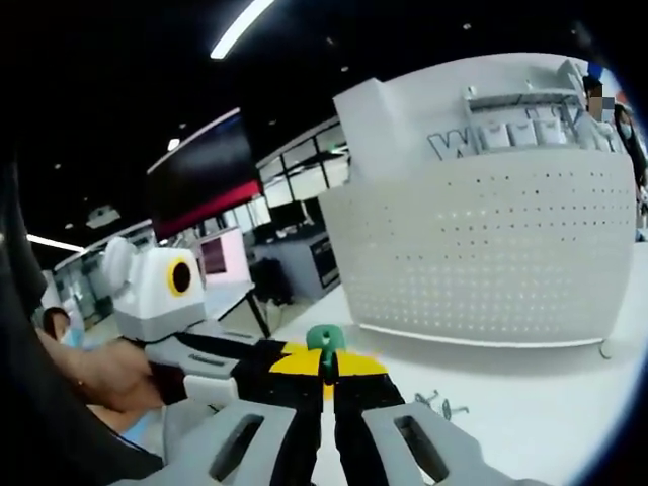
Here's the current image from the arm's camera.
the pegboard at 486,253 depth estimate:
293 millimeters
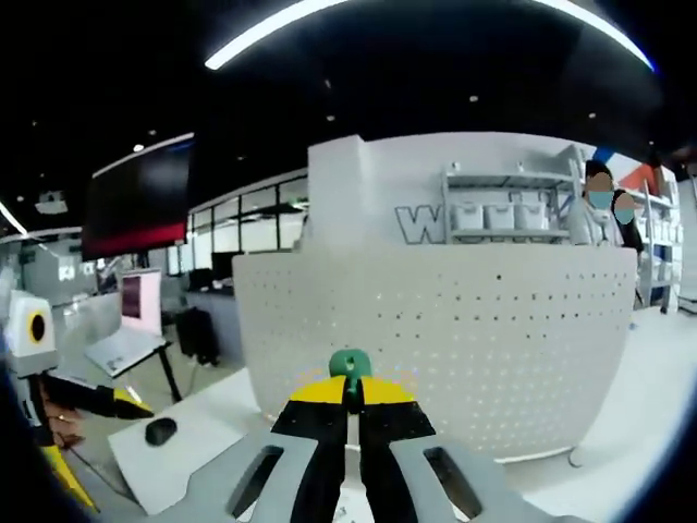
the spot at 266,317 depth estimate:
388 millimeters
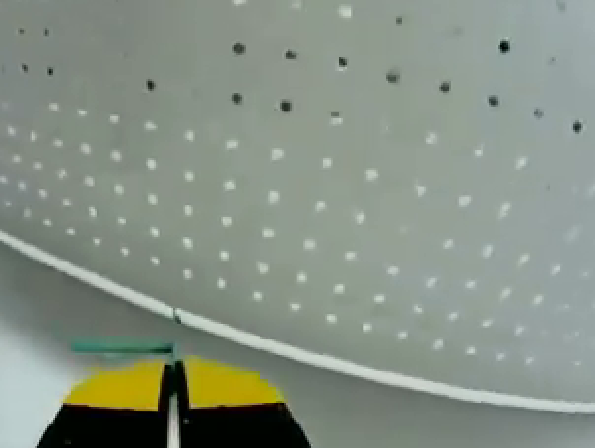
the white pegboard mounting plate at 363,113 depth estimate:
196 millimeters
